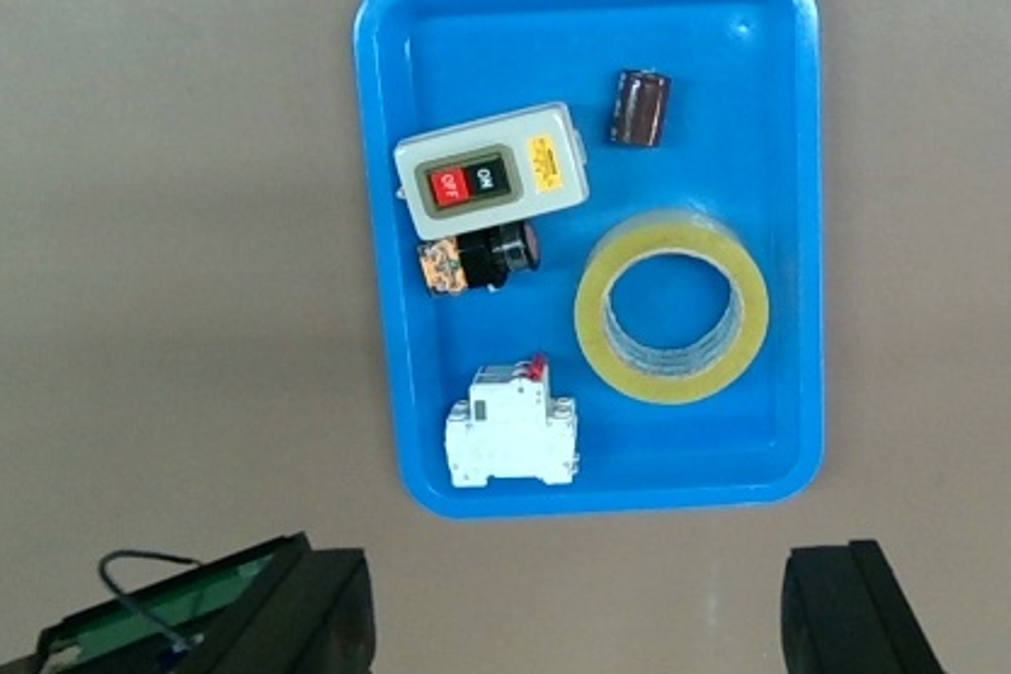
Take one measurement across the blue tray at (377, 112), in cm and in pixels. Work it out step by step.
Physical span ≈ 26.4 cm
Opposite edges: (374, 249), (822, 227)
Span in pixels = √((822 - 374)² + (249 - 227)²) = 449 px
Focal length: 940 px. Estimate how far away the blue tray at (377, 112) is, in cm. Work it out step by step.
Distance from the camera = focal length · physical span / span in pixels = 940 · 26.4 / 449 = 55.3 cm
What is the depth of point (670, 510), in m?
0.625
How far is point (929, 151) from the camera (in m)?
0.577
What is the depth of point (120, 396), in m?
0.602
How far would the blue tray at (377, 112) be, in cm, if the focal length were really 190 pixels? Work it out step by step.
Distance from the camera = focal length · physical span / span in pixels = 190 · 26.4 / 449 = 11.2 cm
